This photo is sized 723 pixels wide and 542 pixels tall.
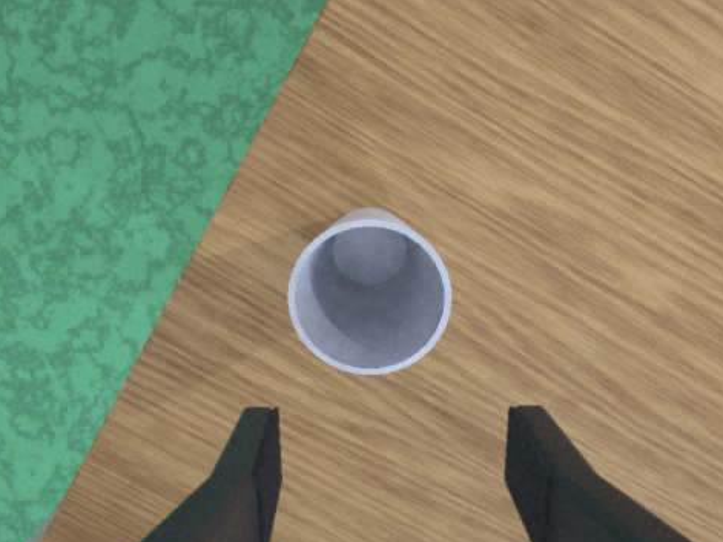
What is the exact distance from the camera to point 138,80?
1092 millimetres

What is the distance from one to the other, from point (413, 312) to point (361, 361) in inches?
1.63

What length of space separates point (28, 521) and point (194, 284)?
140.9 centimetres

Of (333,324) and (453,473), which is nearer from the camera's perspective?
(333,324)

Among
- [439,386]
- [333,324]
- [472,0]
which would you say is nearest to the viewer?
[333,324]

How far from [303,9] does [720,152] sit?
0.90m

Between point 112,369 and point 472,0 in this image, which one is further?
point 112,369

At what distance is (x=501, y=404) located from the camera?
36.6 cm

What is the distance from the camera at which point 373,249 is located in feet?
1.10

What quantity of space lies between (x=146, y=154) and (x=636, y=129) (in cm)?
101.7

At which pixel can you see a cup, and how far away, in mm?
[369, 294], 328 mm

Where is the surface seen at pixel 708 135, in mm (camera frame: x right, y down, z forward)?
(192, -75, 320)

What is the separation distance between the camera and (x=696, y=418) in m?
0.37

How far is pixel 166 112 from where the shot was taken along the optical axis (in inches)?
43.60

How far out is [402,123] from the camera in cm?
32.0

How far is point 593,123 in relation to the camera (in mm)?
319

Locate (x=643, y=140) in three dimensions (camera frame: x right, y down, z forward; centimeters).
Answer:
(15.8, -7.3, 32.1)

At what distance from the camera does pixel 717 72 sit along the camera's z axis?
1.021 ft
